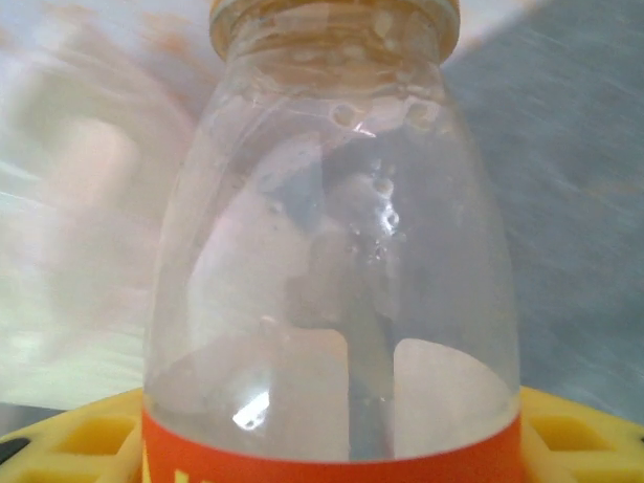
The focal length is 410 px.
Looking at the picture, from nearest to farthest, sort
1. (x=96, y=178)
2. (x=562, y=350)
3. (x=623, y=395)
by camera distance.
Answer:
(x=96, y=178) < (x=623, y=395) < (x=562, y=350)

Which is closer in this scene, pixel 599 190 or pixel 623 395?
pixel 623 395

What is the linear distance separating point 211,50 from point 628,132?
43.0 centimetres

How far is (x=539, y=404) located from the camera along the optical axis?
74 millimetres

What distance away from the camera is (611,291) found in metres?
0.274

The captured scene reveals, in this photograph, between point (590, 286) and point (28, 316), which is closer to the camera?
point (28, 316)

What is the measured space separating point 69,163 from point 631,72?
1.405ft

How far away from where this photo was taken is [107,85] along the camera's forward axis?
0.224 meters

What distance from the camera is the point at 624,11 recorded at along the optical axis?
37.8 centimetres

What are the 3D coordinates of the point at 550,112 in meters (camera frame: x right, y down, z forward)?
(0.212, -0.120, 0.372)

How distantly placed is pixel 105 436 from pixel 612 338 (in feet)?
0.976

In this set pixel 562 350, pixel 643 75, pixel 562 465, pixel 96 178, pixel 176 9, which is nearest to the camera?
pixel 562 465

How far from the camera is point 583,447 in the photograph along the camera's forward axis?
6.6 cm

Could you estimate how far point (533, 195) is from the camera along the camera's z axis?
34.2cm

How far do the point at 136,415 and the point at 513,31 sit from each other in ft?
1.732

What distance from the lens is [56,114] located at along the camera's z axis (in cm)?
19.9

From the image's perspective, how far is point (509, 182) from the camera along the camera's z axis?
362 mm

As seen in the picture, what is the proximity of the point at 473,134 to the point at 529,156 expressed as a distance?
0.068m

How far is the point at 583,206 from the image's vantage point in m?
0.313

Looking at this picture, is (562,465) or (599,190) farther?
(599,190)

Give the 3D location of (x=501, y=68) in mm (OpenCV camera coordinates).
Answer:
(195, -188, 436)

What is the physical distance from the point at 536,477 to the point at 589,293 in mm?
277

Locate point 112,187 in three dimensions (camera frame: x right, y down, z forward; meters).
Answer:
(-0.107, -0.028, 0.210)
